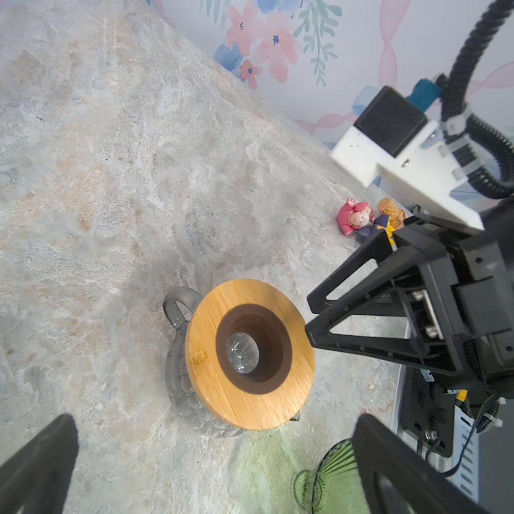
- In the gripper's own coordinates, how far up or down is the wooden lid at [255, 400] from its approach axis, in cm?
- 7.8 cm down
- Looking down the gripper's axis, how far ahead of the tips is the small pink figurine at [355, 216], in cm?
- About 34.2 cm
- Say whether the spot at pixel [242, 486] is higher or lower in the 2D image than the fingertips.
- Lower
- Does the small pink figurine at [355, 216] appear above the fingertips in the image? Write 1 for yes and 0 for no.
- 1
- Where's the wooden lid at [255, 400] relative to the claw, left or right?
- Right
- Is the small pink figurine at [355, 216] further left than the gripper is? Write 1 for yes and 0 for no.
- 0
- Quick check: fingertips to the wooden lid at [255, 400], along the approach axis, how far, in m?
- About 0.074 m
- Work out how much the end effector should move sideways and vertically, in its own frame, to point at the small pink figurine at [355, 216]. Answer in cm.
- 20.5 cm right; 4.5 cm down
